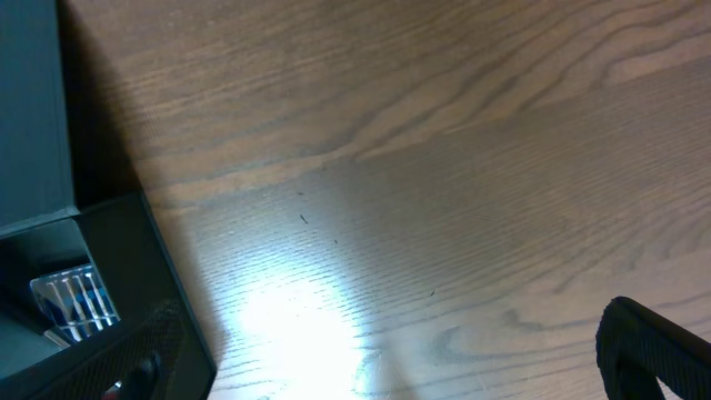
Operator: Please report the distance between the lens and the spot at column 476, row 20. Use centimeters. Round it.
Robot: Depth: 29 centimeters.
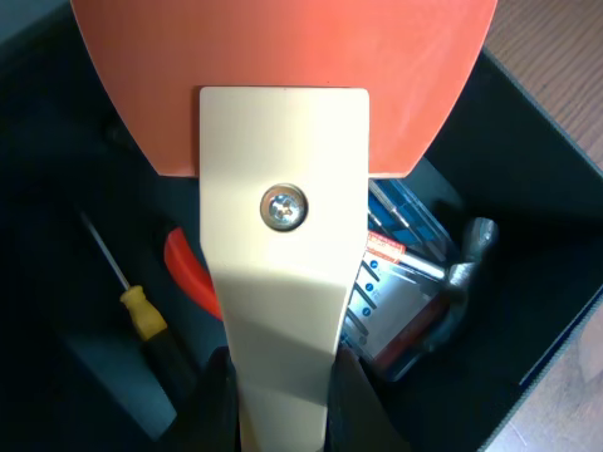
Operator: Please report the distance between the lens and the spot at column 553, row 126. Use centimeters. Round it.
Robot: Depth: 15 centimeters.
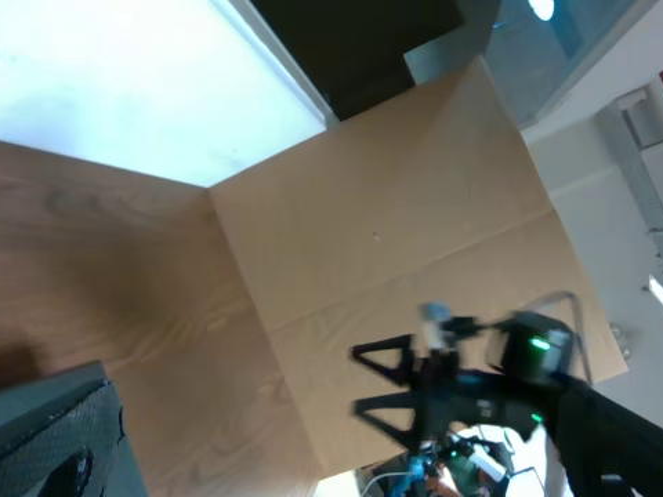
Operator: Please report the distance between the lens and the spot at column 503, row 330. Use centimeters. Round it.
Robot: Depth: 48 centimeters.
